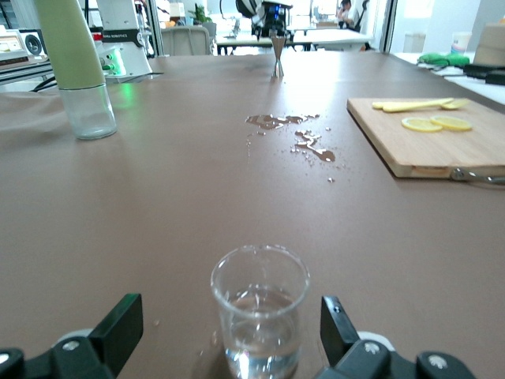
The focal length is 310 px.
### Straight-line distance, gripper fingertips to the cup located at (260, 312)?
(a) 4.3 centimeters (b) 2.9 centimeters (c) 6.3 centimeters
a

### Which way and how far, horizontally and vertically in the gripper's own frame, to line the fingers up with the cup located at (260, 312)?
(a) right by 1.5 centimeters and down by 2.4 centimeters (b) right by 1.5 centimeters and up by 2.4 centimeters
a

